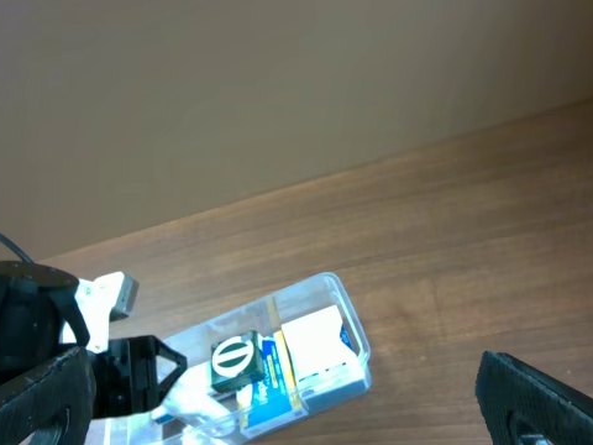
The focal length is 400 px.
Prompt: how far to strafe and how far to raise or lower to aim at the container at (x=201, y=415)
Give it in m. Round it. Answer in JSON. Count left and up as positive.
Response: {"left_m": 0.11, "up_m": -0.33}

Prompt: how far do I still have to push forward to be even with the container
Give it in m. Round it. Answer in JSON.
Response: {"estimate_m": 0.26}

